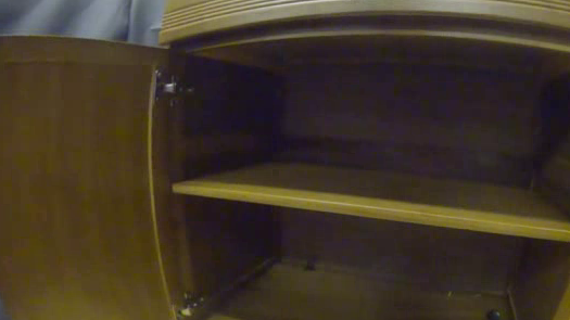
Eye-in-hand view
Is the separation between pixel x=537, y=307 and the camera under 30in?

Yes

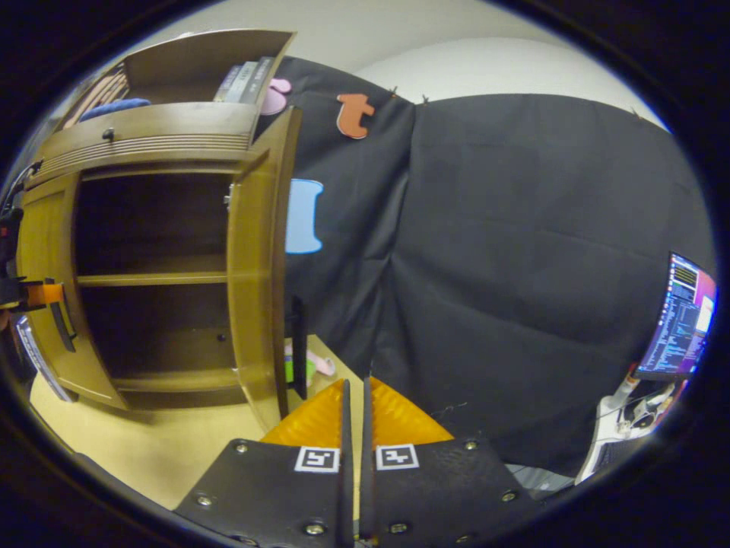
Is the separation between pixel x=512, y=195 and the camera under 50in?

Yes

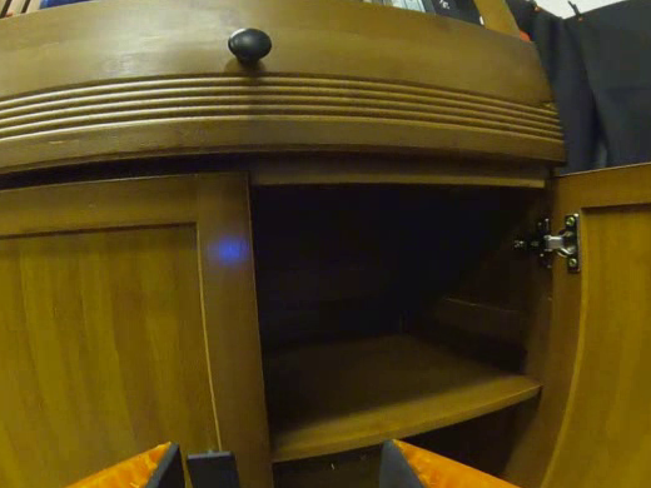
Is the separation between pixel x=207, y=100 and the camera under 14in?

Yes

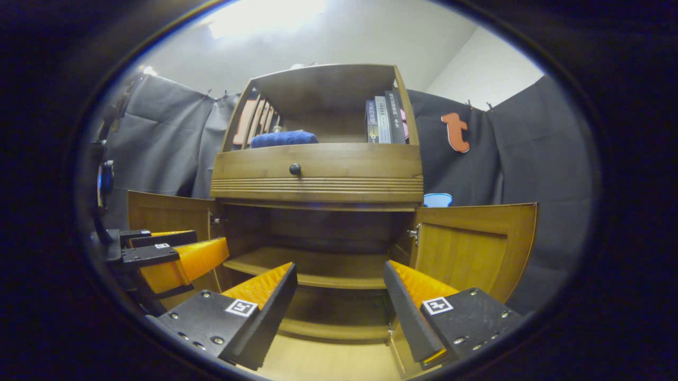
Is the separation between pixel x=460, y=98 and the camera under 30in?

No

